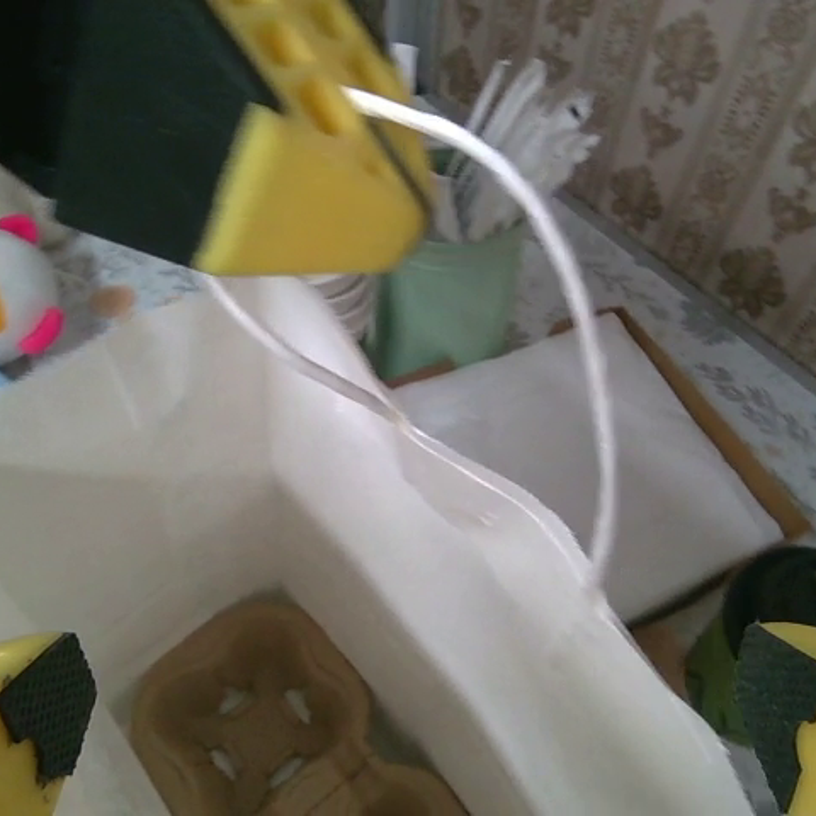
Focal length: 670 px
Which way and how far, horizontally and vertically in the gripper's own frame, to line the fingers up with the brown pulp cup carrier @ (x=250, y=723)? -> 88 mm to the left / 247 mm down.
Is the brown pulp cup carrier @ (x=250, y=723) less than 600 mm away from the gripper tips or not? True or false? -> True.
